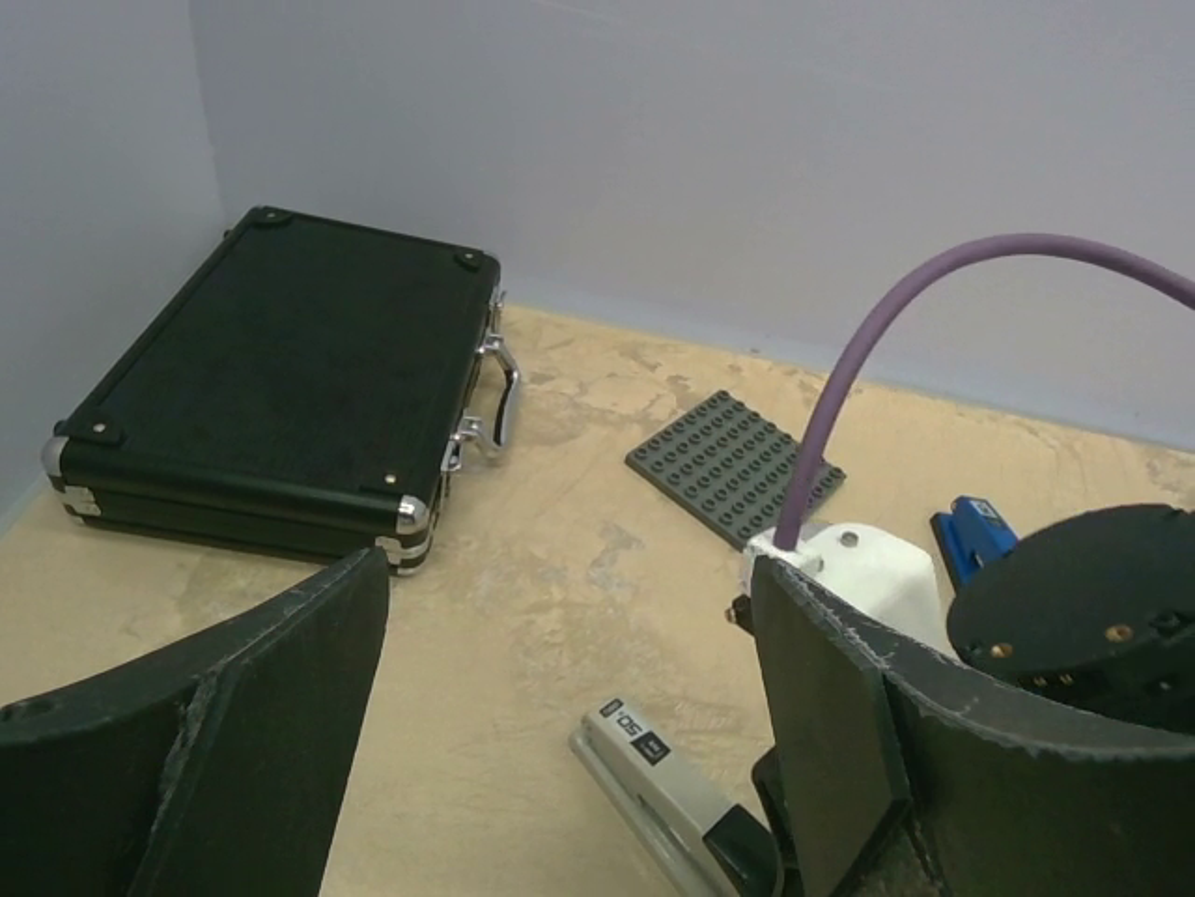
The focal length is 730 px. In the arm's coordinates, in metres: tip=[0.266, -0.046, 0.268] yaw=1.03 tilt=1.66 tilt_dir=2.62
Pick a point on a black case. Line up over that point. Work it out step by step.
Black case: at (281, 382)
Where the gripper would land: below the image
Gap right in the image ≈ -0.161 m
Gap up in the image ≈ 0.267 m
Image right, in the arm's axes = (cos(yaw), sin(yaw)) = (cos(1.03), sin(1.03)) = (0.515, 0.857)
Image up, in the arm's axes = (-sin(yaw), cos(yaw)) = (-0.857, 0.515)
Move = gap right × image right + gap up × image up = -0.161 × (0.515, 0.857) + 0.267 × (-0.857, 0.515) = (-0.312, 0.000) m
Target = tip + move = (0.266, -0.046) + (-0.312, 0.000) = (-0.046, -0.046) m
Length of the move = √((-0.312)² + 0.000²) = 0.312 m
Lined up to begin with (within 0.02 m)? 0.312 ≥ 0.02, so no
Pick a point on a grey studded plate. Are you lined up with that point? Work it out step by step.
Grey studded plate: at (738, 460)
Where the gripper would land: below the image
Gap right in the image ≈ 0.157 m
Gap up in the image ≈ 0.315 m
Image right, in the arm's axes = (cos(yaw), sin(yaw)) = (cos(1.03), sin(1.03)) = (0.515, 0.857)
Image up, in the arm's axes = (-sin(yaw), cos(yaw)) = (-0.857, 0.515)
Move = gap right × image right + gap up × image up = 0.157 × (0.515, 0.857) + 0.315 × (-0.857, 0.515) = (-0.189, 0.297) m
Target = tip + move = (0.266, -0.046) + (-0.189, 0.297) = (0.077, 0.251) m
Length of the move = √((-0.189)² + 0.297²) = 0.352 m
Lined up (within 0.02 m)? 0.352 ≥ 0.02, so no
